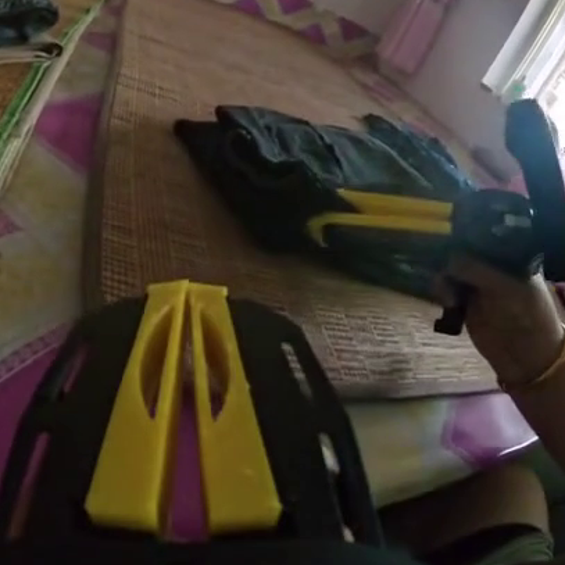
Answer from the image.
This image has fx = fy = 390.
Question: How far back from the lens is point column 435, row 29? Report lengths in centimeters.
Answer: about 219 cm

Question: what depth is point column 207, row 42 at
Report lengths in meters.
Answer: about 1.13 m

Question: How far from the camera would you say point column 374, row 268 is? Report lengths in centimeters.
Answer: about 55 cm

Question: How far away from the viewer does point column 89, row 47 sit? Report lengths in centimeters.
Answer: about 73 cm

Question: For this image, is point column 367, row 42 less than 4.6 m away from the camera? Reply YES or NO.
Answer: YES

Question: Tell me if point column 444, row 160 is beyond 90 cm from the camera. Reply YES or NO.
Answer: YES

